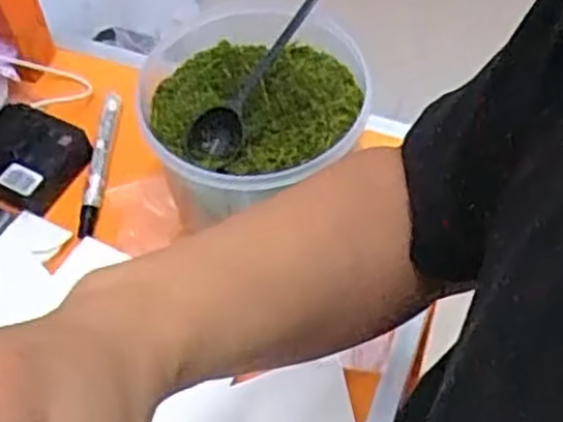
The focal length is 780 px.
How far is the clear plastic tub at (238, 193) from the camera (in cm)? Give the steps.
Opposite edges: (148, 145), (362, 55)
Physical size ≈ 17.6 cm
Size in pixels = √((362 - 148)² + (145 - 55)²) = 232 px
Distance = focal length · physical size / size in pixels = 780 · 17.6 / 232 = 59.2 cm
